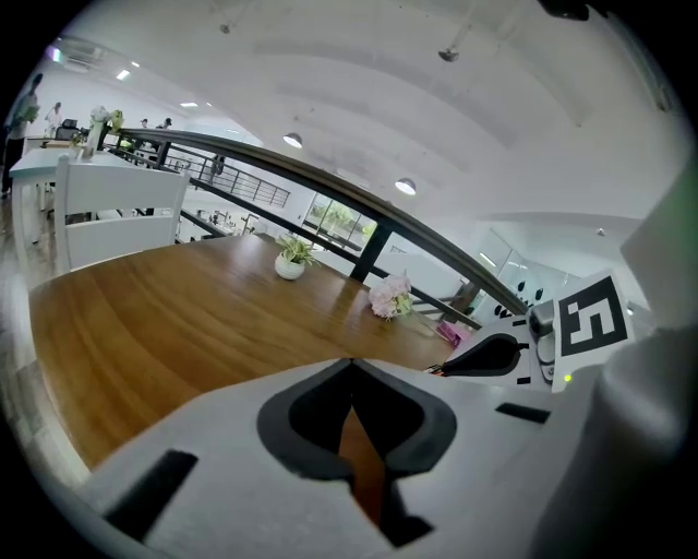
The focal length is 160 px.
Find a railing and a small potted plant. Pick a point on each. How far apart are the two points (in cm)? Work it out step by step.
Railing: at (390, 219), depth ≈ 55.4 cm
Small potted plant: at (289, 264), depth ≈ 31.0 cm
Gap across the image ≈ 32.0 cm
Depth gap = 55.4 − 31.0 = 24.4 cm
Distance = √(gap across the image² + depth gap²) = √(32.0² + 24.4²) = 40.2 cm
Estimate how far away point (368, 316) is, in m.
0.364
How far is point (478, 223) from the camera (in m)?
2.726
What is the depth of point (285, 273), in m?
0.315
